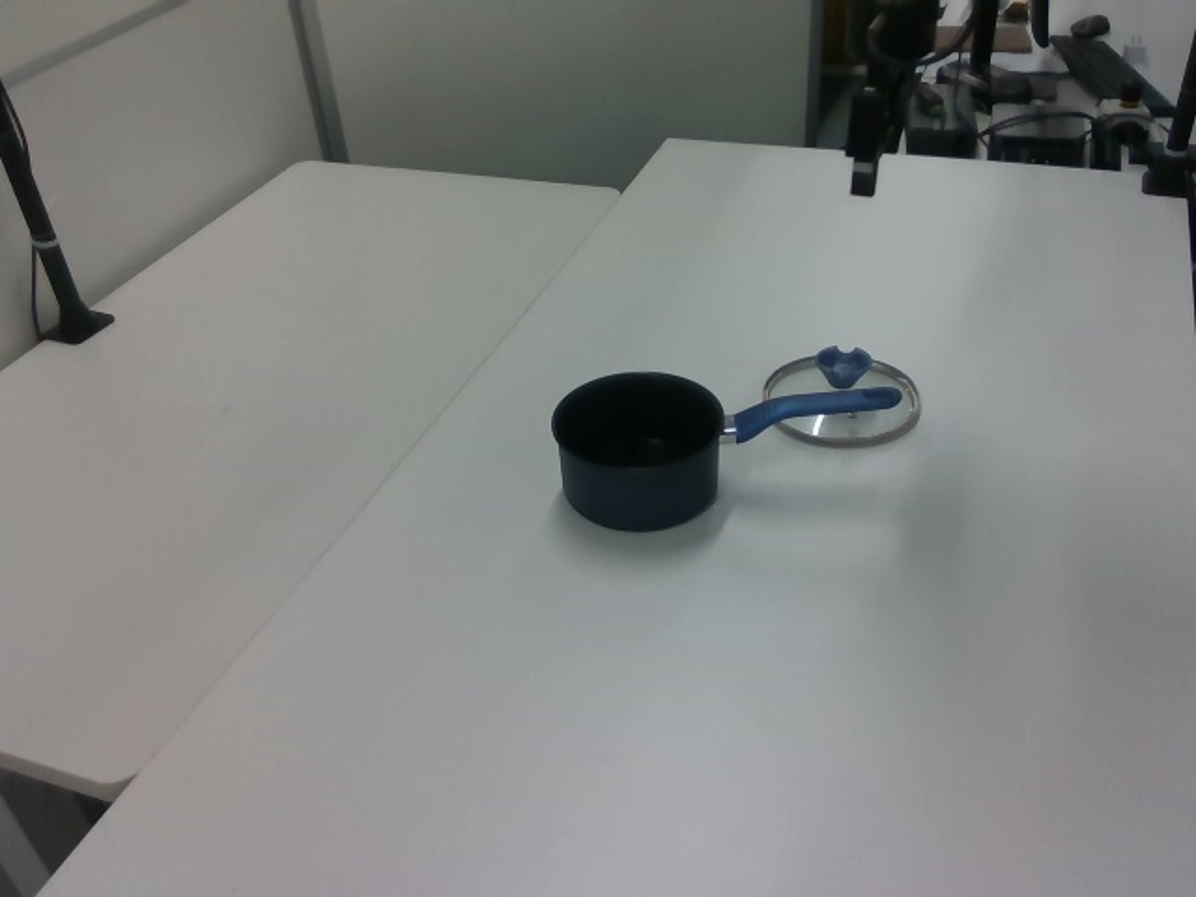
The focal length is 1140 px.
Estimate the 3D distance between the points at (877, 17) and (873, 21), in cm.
0.4
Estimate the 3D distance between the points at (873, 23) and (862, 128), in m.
0.08
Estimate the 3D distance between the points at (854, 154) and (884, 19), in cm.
10.9
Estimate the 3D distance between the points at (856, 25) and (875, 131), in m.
0.09
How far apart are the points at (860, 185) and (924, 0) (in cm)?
15.7
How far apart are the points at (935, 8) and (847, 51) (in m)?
0.08
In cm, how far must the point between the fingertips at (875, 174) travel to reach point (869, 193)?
5.0
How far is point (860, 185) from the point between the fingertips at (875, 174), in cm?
5.6
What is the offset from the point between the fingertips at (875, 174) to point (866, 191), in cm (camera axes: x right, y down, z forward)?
-2.0, 2.6, -4.7
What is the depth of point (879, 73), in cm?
95.6
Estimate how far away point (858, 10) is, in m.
0.94
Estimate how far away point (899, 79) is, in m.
1.00
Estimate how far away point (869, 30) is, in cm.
94.0
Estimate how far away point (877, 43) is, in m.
0.94
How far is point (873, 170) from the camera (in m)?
1.00
